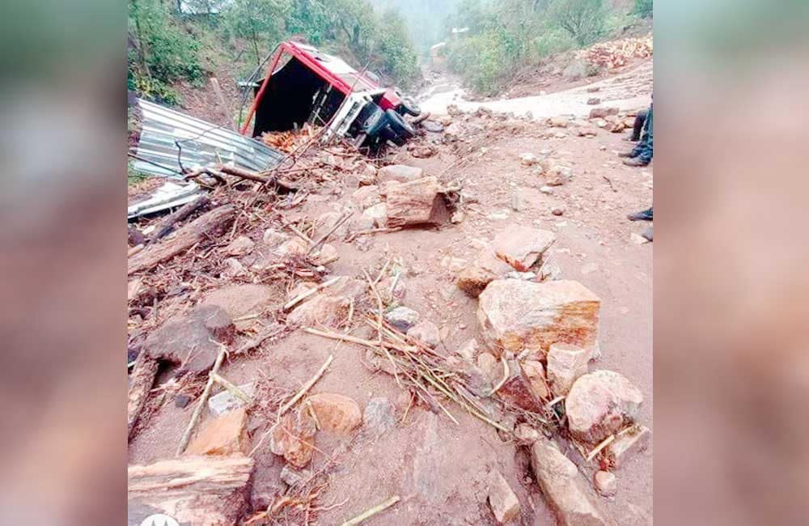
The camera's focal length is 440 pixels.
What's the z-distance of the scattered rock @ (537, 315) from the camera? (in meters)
2.061 meters.
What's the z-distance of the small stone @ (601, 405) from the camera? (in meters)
1.877 meters.
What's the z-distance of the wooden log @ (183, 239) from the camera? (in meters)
3.041 meters.
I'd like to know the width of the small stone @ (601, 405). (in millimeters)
278 millimeters.
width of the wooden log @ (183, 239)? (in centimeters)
15.1 centimeters.
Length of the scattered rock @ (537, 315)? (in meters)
0.563 meters.
